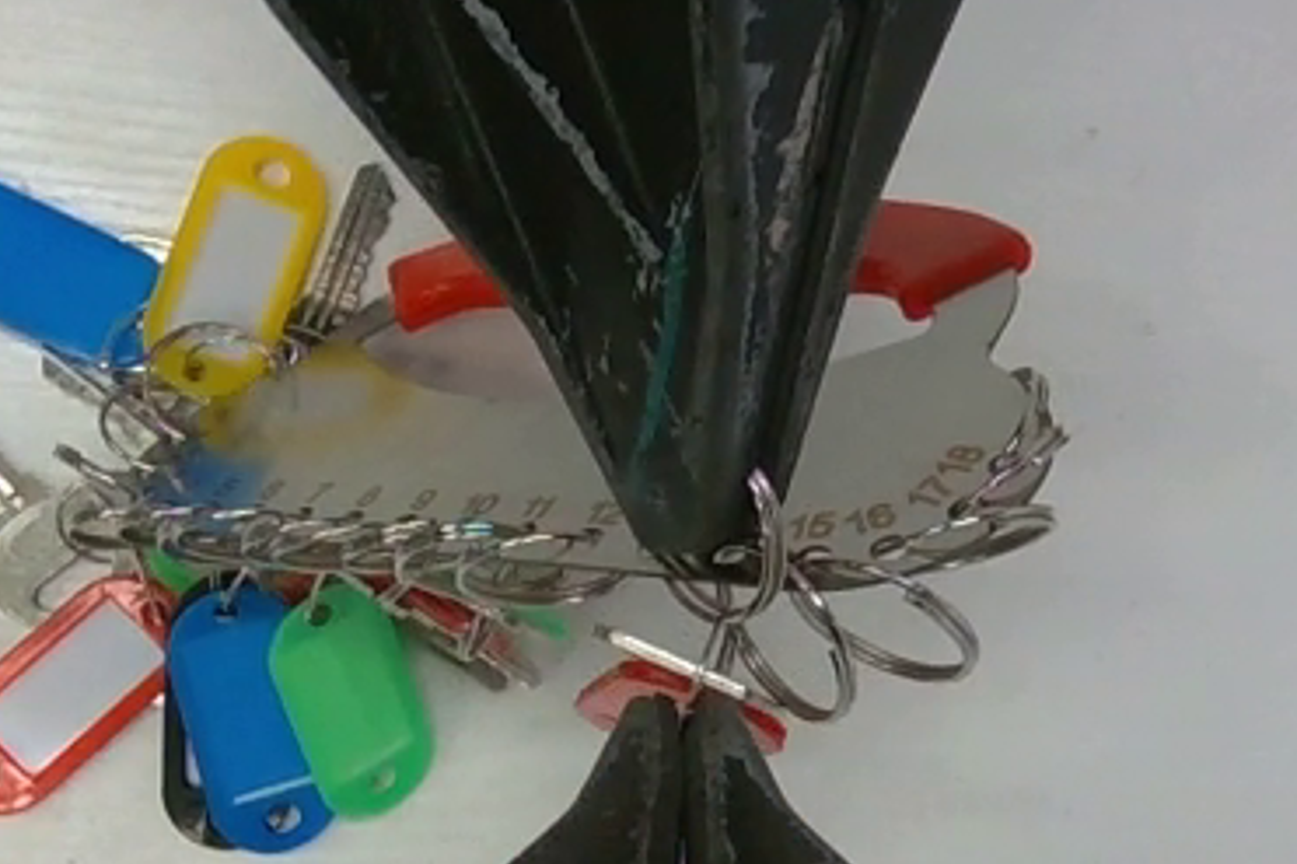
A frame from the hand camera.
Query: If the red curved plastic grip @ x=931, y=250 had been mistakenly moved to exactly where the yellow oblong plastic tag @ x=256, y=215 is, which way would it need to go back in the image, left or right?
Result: right
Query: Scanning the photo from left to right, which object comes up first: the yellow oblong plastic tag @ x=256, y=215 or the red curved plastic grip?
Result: the yellow oblong plastic tag
